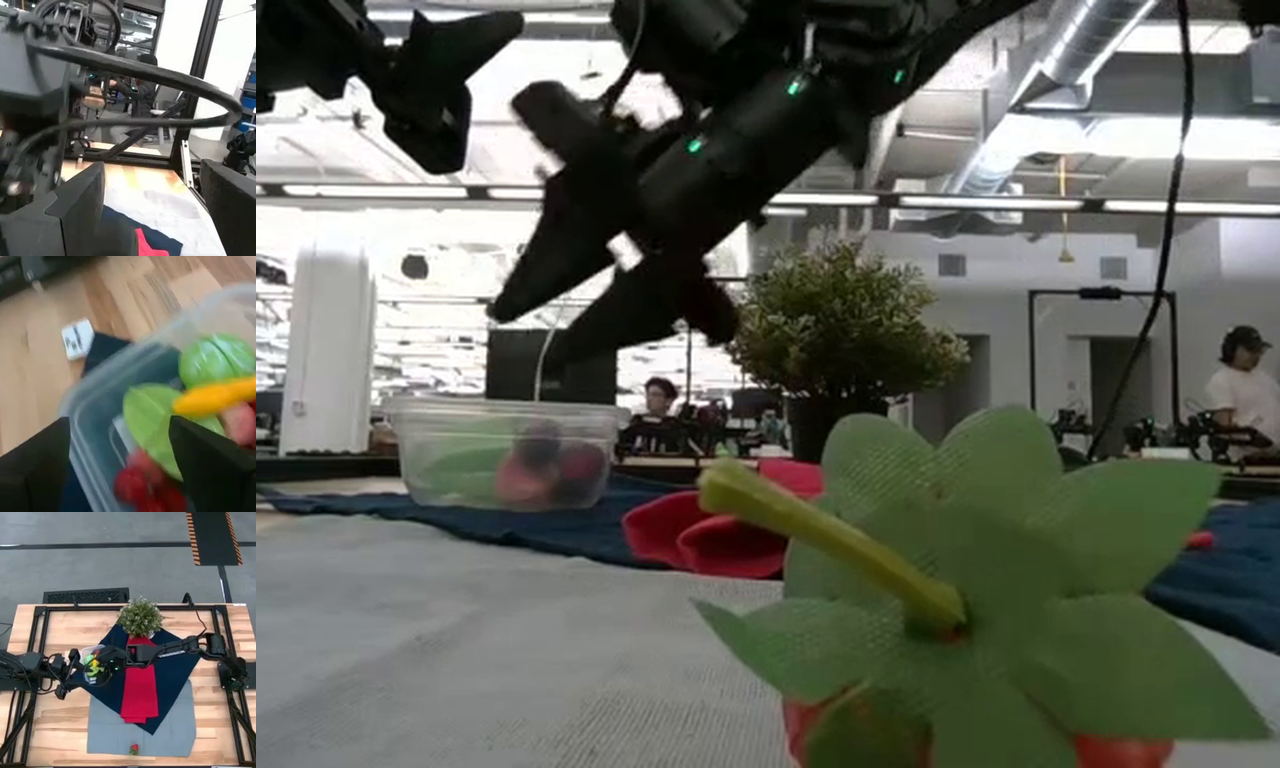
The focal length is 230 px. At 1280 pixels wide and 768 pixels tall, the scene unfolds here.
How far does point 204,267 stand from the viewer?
0.865 ft

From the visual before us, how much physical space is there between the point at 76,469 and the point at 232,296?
165mm

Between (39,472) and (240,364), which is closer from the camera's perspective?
(39,472)

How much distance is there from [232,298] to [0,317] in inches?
11.18

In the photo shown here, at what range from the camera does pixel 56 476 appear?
0.079 metres

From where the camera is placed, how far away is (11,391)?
0.244 metres

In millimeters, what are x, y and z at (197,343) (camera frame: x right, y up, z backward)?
(50, 29, -177)

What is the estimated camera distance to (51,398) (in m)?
0.230

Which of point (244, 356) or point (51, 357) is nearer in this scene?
point (244, 356)

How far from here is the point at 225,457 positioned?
71 millimetres

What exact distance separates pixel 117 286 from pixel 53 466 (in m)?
0.250

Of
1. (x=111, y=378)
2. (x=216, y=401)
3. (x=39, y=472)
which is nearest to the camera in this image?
(x=39, y=472)

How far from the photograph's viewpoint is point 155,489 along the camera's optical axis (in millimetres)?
146

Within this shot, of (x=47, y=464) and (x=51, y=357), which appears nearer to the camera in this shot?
(x=47, y=464)

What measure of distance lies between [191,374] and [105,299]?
160 mm

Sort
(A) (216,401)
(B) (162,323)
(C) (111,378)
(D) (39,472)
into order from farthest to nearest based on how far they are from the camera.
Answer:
(B) (162,323) > (C) (111,378) > (A) (216,401) > (D) (39,472)

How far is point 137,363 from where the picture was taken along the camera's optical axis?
18.2 centimetres

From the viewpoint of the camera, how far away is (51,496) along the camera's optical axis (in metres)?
0.074

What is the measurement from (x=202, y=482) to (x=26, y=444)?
61mm

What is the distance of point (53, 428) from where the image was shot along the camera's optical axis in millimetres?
87

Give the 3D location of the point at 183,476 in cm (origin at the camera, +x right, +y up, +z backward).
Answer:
(2.2, -3.8, -9.7)

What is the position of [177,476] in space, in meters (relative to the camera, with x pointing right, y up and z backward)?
(0.029, -0.056, -0.144)

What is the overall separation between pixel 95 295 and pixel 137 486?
22.4 cm
